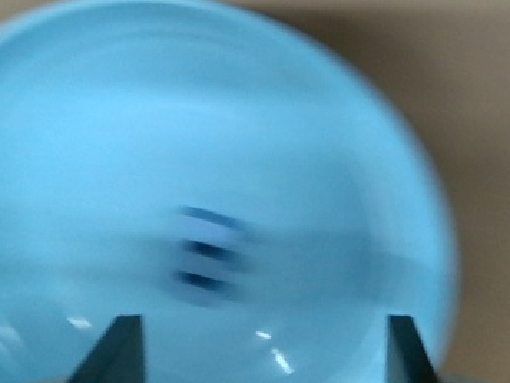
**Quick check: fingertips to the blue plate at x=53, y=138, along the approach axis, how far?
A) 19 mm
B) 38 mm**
B

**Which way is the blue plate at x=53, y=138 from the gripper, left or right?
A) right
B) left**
B

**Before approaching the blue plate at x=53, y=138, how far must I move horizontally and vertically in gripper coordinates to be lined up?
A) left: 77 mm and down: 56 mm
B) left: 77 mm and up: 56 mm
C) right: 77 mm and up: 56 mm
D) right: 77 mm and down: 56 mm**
B

